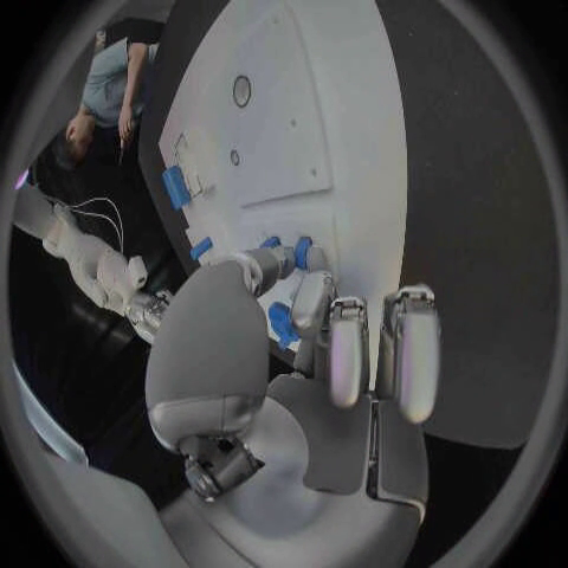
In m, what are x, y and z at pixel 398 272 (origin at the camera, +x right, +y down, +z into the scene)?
(0.085, -0.007, 0.106)

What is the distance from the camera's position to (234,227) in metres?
0.201

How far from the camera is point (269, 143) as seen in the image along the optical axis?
0.108m

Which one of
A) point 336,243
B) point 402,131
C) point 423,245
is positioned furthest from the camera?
point 336,243

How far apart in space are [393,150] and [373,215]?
38mm

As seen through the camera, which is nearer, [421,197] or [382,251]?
[421,197]

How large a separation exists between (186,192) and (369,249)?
279 mm

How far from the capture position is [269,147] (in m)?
0.110

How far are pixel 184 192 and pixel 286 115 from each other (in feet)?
0.722

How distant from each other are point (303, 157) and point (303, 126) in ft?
0.061

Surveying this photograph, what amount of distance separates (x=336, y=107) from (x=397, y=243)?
0.083 metres

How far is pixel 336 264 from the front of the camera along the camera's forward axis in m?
0.136

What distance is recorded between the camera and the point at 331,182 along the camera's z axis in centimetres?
10.3

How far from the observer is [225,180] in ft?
0.543

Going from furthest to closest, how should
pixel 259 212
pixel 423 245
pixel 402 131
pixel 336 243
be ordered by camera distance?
pixel 259 212 > pixel 336 243 > pixel 423 245 > pixel 402 131

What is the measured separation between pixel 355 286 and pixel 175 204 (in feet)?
0.937

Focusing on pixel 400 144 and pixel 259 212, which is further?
pixel 259 212

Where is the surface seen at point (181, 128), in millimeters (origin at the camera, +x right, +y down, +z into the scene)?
(-152, -180, 160)

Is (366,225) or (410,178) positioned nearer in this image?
(410,178)

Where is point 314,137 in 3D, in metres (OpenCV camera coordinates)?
(0.018, -0.078, 0.090)

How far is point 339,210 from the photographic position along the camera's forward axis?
11.2cm

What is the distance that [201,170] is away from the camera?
165 mm

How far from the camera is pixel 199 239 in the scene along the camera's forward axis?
0.292 metres
